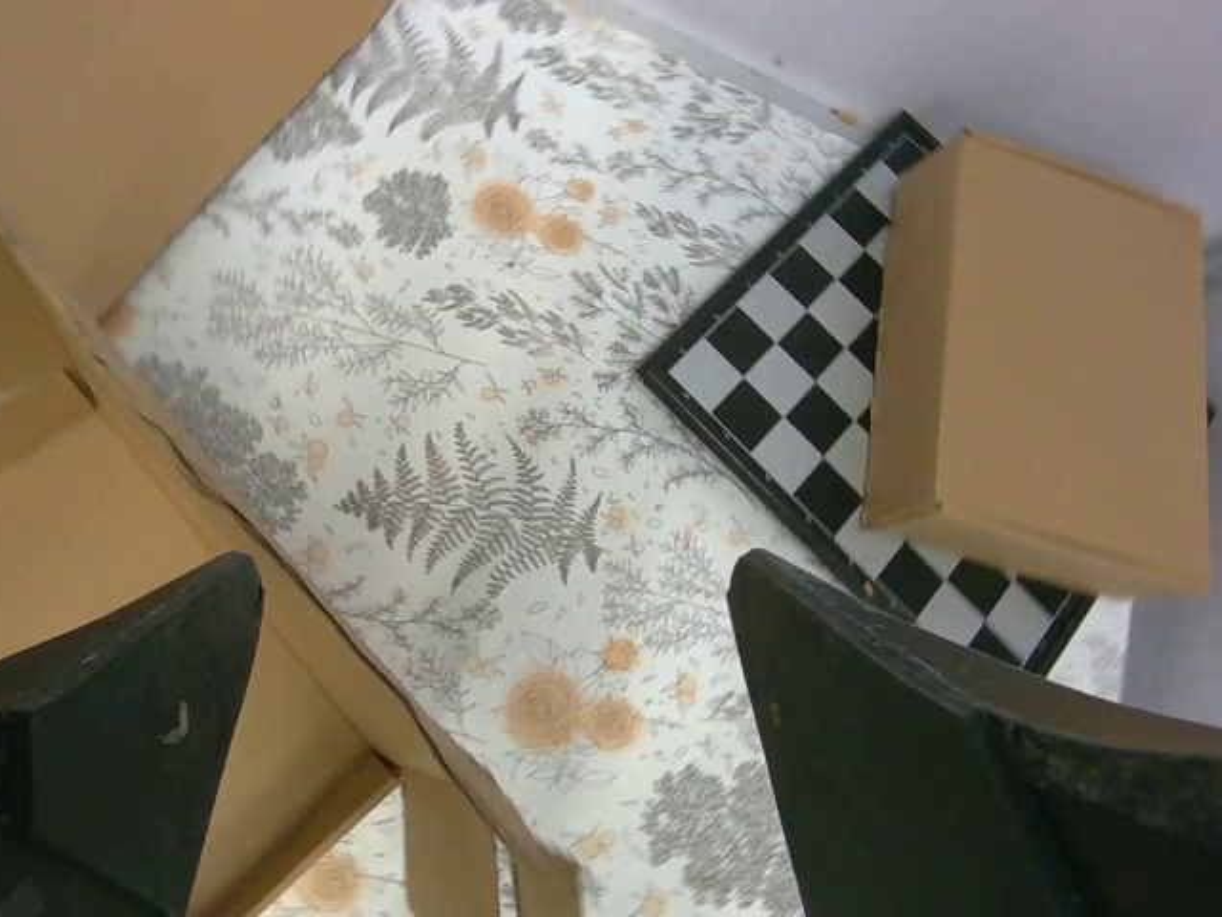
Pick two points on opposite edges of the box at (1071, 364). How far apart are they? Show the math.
Physical span ≈ 19.8 cm
Edges: (878, 350), (1206, 375)
Apparent span = √((1206 − 878)² + (375 − 350)²) = 329 px
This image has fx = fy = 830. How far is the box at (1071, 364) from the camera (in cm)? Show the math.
Distance = focal length × physical span ÷ apparent span = 830 × 19.8 ÷ 329 = 50.0 cm
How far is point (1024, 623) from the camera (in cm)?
51.7
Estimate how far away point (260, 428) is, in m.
0.47
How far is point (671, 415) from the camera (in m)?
0.53
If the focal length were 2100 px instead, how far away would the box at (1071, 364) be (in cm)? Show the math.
Distance = focal length × physical span ÷ apparent span = 2100 × 19.8 ÷ 329 = 126.4 cm
